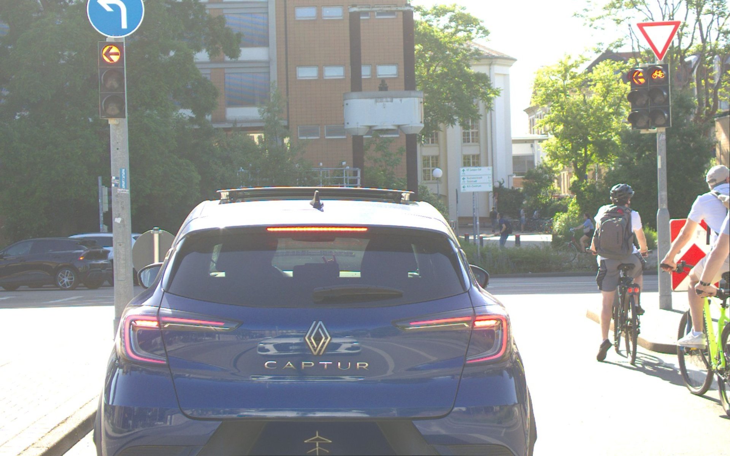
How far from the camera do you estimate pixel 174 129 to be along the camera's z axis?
52786 mm

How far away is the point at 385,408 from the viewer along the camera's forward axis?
4894mm

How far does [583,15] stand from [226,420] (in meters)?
65.5

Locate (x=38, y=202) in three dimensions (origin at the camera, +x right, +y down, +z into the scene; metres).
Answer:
(-12.85, -0.81, 51.62)

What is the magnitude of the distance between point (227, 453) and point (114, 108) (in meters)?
49.3

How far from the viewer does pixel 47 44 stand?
49936 millimetres

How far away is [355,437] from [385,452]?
143 mm

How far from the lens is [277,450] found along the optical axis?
484 centimetres

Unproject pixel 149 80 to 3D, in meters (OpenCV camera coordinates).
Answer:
(-8.89, -5.93, 54.31)

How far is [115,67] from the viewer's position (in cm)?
5391

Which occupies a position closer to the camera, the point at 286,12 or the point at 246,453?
the point at 246,453

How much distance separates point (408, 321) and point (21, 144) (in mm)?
47244

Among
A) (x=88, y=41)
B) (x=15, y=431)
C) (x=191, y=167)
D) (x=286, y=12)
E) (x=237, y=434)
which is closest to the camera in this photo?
(x=237, y=434)

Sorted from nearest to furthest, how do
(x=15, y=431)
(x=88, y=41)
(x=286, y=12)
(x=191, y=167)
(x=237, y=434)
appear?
1. (x=237, y=434)
2. (x=15, y=431)
3. (x=88, y=41)
4. (x=191, y=167)
5. (x=286, y=12)

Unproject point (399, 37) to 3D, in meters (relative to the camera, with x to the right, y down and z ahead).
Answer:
(2.24, -11.26, 79.61)

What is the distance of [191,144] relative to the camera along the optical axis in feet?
207

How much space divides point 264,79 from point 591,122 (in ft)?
65.3

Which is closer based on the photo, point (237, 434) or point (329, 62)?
point (237, 434)

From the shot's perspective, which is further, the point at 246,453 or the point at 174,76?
the point at 174,76

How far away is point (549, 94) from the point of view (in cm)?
7954

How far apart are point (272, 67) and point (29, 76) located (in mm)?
29693

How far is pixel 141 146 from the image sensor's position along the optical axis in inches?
2066

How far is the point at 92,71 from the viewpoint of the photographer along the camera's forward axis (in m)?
56.5
